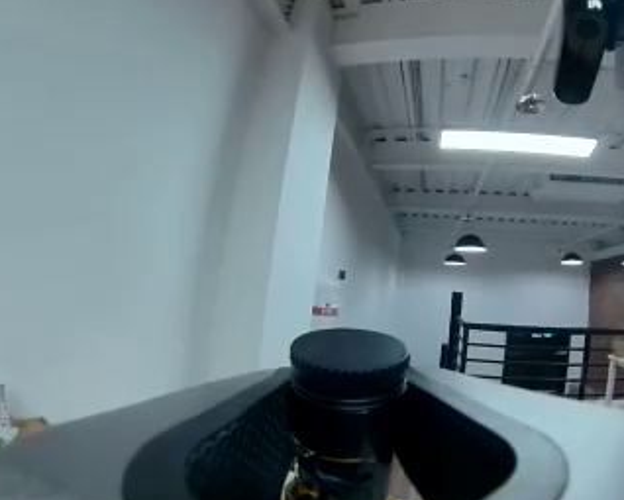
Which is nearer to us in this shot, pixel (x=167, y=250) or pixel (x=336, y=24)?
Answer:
pixel (x=167, y=250)
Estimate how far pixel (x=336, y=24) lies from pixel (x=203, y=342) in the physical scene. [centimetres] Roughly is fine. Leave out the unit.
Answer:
191
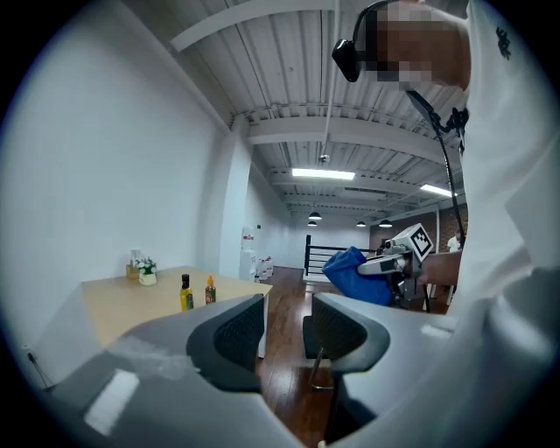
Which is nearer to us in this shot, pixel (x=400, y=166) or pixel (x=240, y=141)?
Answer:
pixel (x=240, y=141)
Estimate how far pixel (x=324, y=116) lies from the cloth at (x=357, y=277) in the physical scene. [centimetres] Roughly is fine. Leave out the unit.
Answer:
228
